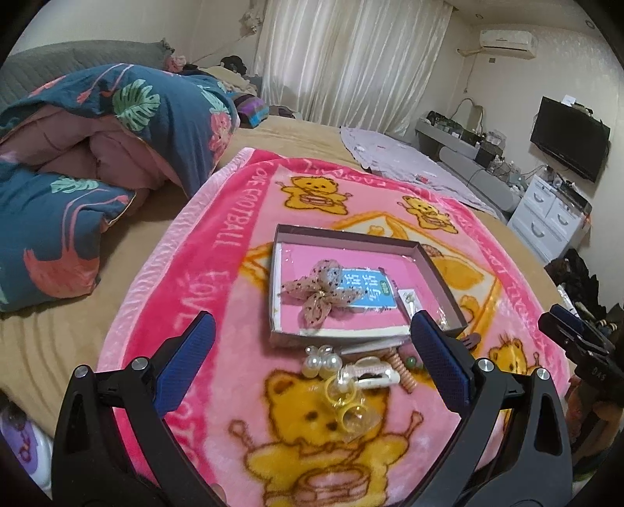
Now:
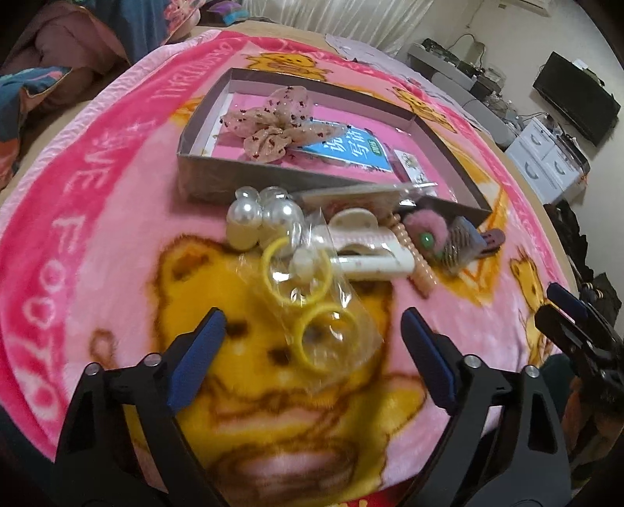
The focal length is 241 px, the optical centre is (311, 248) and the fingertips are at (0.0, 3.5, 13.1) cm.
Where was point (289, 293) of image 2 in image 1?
[337, 400]
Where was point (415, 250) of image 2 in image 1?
[403, 368]
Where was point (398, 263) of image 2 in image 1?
[390, 380]
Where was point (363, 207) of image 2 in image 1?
[372, 355]
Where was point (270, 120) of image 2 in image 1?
[316, 289]
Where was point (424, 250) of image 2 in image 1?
[410, 366]
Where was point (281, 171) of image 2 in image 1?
[329, 338]
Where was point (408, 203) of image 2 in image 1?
[399, 343]
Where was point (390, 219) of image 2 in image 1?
[389, 353]
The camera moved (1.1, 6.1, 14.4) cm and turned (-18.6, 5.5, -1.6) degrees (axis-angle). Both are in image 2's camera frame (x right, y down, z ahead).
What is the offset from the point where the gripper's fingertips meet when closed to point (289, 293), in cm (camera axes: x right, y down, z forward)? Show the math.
Match in image 1: (337, 400)
Lens distortion: too large to triangulate
Estimated depth ~ 11.2 cm
Right of the camera = (x - centre x) * depth / focal length = (289 - 311) * 11.2 / 241 = -1.0 cm
Down from the camera = (y - centre y) * depth / focal length = (293 - 248) * 11.2 / 241 = 2.1 cm
Offset = (right, down, depth) - fingertips = (-1.0, 2.1, 11.2) - (0.0, 3.5, 13.1) = (-1.0, -1.4, -1.9) cm
Between the fingers? no
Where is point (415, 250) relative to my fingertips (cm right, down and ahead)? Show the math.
Match in image 1: (403, 368)
Lens distortion: too large to triangulate
Estimated depth ~ 16.6 cm
Right of the camera ~ 7.7 cm
Down from the camera ~ 0.1 cm
Offset = (right, down, depth) - fingertips = (7.7, 0.1, 16.6) - (0.0, 3.5, 13.1) = (7.7, -3.4, 3.5) cm
Between the fingers? no
